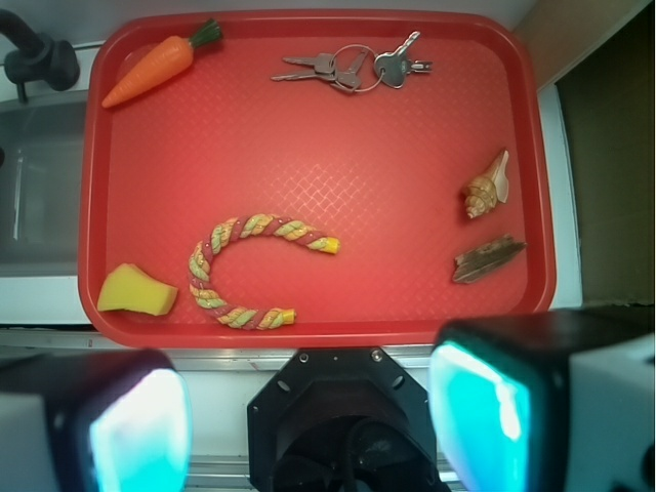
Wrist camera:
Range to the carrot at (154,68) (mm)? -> 297
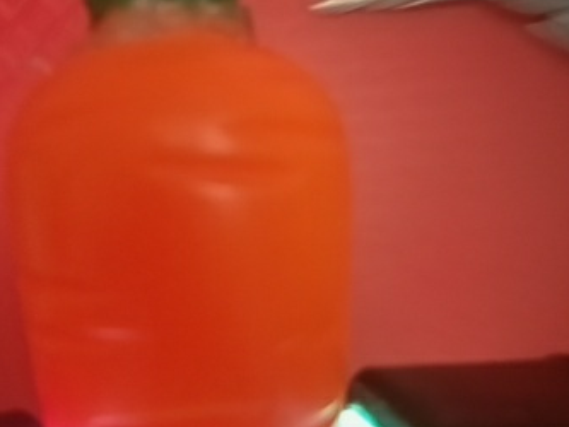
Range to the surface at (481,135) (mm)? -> 156
